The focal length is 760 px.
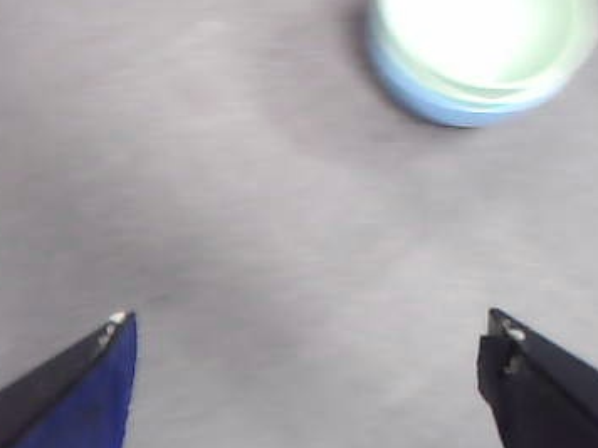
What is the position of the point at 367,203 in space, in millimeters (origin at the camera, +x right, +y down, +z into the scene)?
(47, -14, 530)

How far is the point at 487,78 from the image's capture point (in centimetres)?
56.9

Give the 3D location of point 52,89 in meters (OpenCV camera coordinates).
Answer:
(-0.177, -0.097, 0.548)

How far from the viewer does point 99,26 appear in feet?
1.887

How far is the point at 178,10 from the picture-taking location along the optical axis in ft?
1.930

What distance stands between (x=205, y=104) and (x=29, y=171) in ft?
0.426

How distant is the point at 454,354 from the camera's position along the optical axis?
48.9 centimetres

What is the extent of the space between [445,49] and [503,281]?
0.623ft

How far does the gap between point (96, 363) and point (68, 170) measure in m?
0.432

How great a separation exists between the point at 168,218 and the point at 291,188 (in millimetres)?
86

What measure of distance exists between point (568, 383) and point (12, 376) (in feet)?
1.370

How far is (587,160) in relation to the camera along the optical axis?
0.563 m

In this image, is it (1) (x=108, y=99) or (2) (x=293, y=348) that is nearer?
(2) (x=293, y=348)

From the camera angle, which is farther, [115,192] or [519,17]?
[519,17]

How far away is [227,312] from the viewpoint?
48.7cm

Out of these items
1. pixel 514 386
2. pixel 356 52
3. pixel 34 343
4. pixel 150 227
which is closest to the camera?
pixel 514 386

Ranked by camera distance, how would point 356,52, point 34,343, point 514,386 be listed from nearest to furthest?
1. point 514,386
2. point 34,343
3. point 356,52

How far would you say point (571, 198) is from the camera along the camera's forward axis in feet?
1.795

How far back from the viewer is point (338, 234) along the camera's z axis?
20.40 inches

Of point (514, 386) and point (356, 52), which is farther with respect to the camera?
point (356, 52)

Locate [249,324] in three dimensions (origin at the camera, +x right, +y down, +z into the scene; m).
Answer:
(-0.031, 0.064, 0.486)

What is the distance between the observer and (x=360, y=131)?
0.554 meters

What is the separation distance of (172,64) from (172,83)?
17 mm
